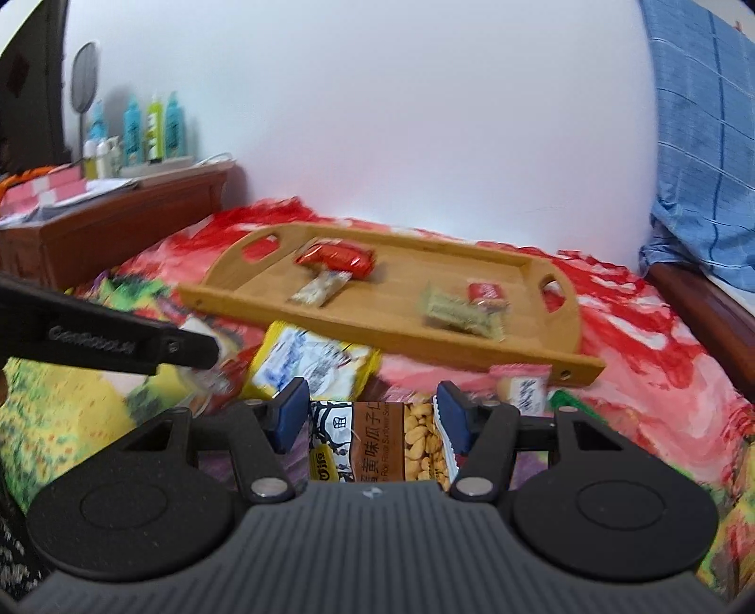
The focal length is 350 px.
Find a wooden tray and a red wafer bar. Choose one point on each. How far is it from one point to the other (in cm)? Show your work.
Wooden tray: at (394, 299), depth ≈ 34.1 cm
Red wafer bar: at (334, 254), depth ≈ 36.4 cm
Difference in the image plane ≈ 7.7 cm
Depth difference = 36.4 − 34.1 = 2.3 cm
Distance = √(difference in the image plane² + depth difference²) = √(7.7² + 2.3²) = 8.0 cm
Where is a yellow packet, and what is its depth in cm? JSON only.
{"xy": [336, 370], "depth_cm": 23.6}
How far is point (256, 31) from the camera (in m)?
0.628
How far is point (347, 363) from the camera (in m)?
0.242
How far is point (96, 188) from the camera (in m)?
0.504
